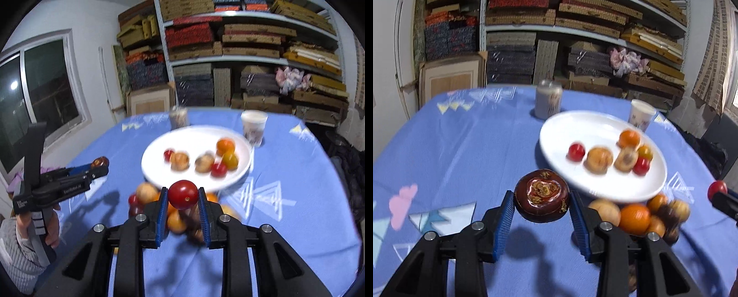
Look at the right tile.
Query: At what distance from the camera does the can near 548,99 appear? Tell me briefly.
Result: About 36.6 centimetres.
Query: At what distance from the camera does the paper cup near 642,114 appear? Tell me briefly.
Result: About 35.8 centimetres.
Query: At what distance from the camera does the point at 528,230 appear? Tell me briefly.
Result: About 18.0 centimetres.
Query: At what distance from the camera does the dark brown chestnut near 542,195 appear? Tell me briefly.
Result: About 10.8 centimetres.
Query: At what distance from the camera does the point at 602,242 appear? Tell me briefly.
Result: About 6.8 centimetres.
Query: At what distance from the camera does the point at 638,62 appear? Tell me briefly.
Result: About 113.8 centimetres.
